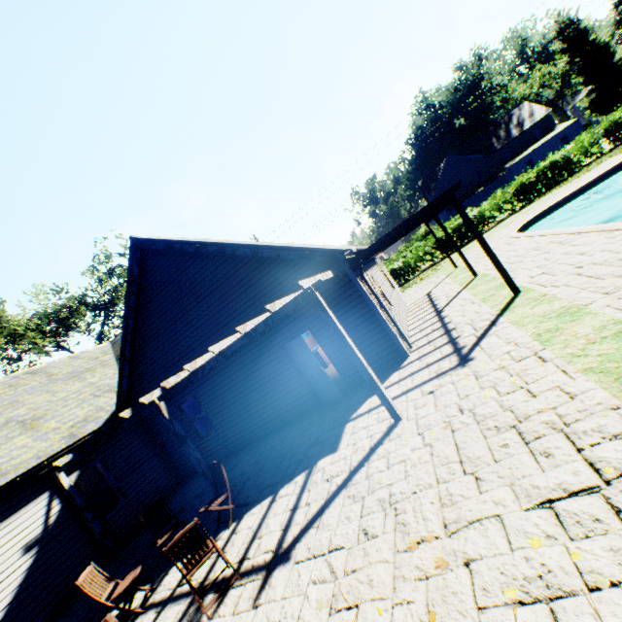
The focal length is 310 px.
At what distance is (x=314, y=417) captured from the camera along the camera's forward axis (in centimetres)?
912

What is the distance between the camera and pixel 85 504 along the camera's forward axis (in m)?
9.16

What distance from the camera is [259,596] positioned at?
158 inches

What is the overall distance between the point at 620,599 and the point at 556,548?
0.47 m

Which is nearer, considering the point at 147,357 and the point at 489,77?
the point at 147,357

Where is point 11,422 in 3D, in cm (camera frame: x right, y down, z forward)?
(-1017, 377, 1055)

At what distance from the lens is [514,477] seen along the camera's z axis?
10.7ft

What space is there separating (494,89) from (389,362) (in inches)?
2921

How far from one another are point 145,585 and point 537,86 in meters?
77.8

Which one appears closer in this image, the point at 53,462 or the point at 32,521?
the point at 32,521

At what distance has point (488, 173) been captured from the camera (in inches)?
2117

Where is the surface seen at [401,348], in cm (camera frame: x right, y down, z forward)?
(255, 105, 874)

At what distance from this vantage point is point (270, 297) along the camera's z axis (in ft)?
31.4

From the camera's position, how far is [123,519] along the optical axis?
32.5 ft

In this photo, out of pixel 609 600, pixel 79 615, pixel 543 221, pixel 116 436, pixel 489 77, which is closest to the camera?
pixel 609 600

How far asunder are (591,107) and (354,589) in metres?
60.3

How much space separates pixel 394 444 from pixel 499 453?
185 cm

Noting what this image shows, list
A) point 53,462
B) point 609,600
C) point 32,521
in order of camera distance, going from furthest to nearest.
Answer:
1. point 53,462
2. point 32,521
3. point 609,600

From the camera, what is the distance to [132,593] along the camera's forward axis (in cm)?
579

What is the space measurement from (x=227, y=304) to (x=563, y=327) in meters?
8.44

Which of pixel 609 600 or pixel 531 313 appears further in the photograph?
pixel 531 313

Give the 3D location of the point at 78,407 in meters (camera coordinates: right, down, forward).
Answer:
(-8.69, 3.61, 11.62)

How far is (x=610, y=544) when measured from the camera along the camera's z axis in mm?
2277
